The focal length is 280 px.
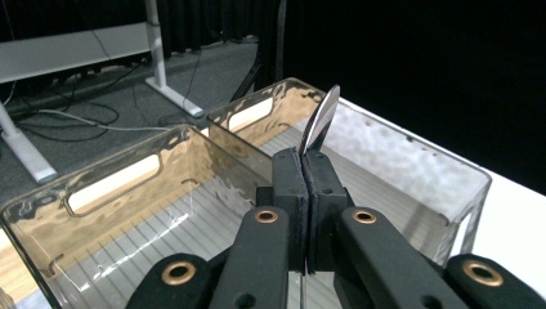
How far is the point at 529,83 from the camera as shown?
693mm

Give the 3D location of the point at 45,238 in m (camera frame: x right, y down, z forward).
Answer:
(-0.176, 0.065, 0.214)

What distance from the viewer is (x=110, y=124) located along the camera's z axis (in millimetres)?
1379

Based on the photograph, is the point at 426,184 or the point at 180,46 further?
the point at 180,46

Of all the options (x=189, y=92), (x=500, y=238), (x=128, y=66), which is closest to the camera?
(x=500, y=238)

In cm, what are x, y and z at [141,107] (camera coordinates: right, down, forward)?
(-72.3, -25.7, 152.5)

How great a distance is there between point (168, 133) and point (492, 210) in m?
0.396

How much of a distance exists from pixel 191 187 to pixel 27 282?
151mm

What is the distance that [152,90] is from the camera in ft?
5.454

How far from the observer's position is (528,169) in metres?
0.749

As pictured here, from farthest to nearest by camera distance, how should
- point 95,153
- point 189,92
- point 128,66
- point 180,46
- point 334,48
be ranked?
1. point 180,46
2. point 128,66
3. point 189,92
4. point 95,153
5. point 334,48

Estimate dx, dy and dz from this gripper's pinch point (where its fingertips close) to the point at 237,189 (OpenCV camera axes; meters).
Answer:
(-0.045, 0.028, 0.167)

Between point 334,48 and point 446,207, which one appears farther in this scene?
point 334,48

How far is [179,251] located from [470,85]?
884 millimetres

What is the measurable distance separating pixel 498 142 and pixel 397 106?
1.019 feet

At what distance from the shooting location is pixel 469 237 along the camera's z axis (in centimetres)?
22.1

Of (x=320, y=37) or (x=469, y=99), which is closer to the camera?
(x=469, y=99)

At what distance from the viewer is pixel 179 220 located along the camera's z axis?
10.90 inches

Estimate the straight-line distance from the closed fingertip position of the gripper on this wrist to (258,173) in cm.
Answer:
12.5

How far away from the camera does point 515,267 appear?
0.290m

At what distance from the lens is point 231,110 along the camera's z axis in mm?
322

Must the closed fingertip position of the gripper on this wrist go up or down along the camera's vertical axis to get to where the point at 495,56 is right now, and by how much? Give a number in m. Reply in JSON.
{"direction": "up", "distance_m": 0.265}

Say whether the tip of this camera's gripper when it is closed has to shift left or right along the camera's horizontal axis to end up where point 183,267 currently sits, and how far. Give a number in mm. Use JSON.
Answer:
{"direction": "left", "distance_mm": 28}

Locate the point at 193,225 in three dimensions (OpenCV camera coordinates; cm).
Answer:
(-7.8, 7.0, 27.4)

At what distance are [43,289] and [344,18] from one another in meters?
1.103

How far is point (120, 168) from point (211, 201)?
97 mm

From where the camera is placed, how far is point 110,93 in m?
1.578
